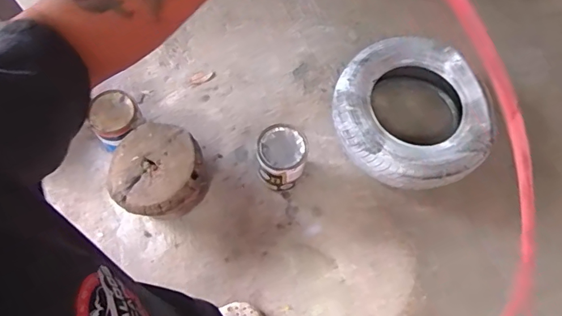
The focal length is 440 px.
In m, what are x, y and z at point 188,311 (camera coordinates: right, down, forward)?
(-0.118, 0.198, 0.562)

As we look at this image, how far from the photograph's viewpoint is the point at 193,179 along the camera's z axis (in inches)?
51.00

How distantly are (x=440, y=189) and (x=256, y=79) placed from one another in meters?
0.80

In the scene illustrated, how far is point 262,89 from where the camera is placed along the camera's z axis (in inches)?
65.56

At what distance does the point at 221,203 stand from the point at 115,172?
1.202 ft

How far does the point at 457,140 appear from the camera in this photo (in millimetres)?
1454

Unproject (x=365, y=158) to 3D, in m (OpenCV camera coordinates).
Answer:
(0.277, 0.003, 1.437)

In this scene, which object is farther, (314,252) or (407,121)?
(407,121)

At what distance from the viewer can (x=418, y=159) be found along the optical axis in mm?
1398

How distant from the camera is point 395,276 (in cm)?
142.7

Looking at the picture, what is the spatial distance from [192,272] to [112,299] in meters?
1.15

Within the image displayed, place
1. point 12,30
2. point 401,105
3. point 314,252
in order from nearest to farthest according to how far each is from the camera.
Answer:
1. point 12,30
2. point 314,252
3. point 401,105

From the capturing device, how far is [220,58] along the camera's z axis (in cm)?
171.7

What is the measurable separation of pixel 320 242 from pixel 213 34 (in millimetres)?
937

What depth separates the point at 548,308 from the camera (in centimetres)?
136.8

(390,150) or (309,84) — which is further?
(309,84)

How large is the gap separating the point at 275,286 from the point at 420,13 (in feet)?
4.91

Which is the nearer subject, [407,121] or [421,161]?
[421,161]

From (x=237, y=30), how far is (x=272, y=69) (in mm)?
248

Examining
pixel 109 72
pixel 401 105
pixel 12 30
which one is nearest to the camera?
pixel 12 30

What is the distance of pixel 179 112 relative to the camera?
159.2 centimetres

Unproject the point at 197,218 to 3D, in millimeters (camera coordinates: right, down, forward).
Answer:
(-278, 201, 1456)

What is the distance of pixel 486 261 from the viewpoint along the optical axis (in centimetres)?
148.5
